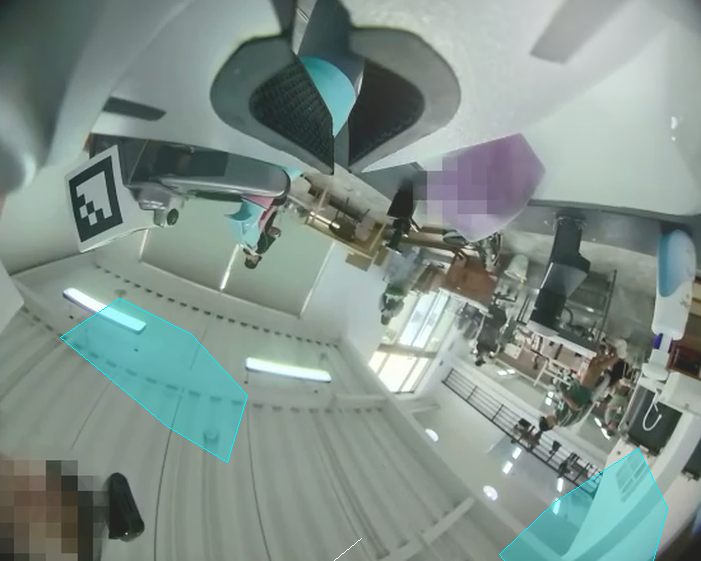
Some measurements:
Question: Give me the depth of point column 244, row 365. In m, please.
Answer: 2.38 meters.

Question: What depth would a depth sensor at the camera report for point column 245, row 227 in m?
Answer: 0.17 meters.

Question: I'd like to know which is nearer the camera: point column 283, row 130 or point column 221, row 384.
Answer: Point column 283, row 130.

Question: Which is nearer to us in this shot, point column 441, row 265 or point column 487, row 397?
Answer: Point column 441, row 265.

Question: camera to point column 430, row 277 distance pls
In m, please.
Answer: 3.75 meters.

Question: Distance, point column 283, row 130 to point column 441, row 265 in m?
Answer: 3.53 meters.

